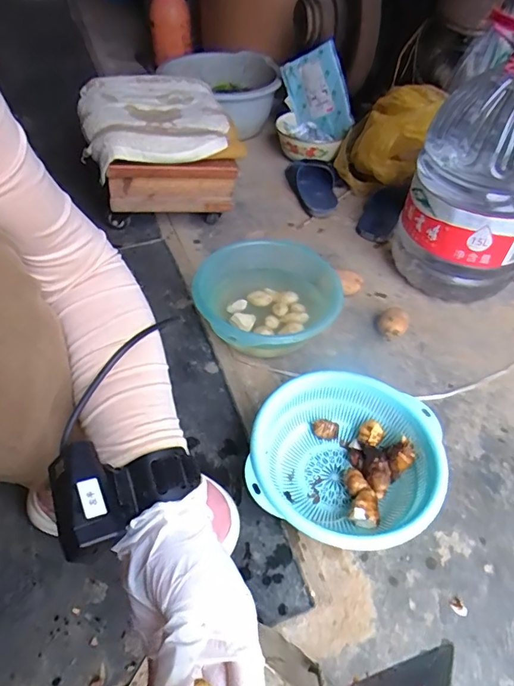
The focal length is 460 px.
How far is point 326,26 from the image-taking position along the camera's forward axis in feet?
3.50

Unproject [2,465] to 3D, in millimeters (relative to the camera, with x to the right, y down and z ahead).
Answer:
(-184, 88, 335)

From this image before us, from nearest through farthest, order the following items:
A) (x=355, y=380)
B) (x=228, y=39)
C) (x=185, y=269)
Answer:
(x=355, y=380) → (x=185, y=269) → (x=228, y=39)

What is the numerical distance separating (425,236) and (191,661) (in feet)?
2.42

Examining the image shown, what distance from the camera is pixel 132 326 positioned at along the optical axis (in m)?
0.35

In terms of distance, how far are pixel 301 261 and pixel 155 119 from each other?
40.0 centimetres

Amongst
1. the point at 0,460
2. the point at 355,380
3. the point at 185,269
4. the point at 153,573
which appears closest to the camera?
the point at 153,573

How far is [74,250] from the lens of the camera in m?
0.33

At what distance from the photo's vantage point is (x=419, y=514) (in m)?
0.52

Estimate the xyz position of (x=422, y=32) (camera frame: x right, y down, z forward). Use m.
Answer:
(0.300, -0.562, 0.840)

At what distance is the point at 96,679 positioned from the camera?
0.46m

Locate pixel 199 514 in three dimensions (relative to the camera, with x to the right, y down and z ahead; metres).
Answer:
(-0.036, 0.108, 0.292)

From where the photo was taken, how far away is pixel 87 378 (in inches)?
13.26

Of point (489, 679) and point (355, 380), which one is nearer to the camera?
point (489, 679)

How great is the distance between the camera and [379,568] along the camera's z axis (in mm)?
562

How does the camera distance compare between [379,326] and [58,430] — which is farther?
[379,326]

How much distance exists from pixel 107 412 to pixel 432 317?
67.3 cm

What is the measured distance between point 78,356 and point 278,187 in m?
0.94

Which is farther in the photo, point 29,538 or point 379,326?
point 379,326

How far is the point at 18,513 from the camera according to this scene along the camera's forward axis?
0.56 meters

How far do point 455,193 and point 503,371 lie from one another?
300 mm

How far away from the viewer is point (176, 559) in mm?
266

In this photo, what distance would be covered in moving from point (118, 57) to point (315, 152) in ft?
3.17
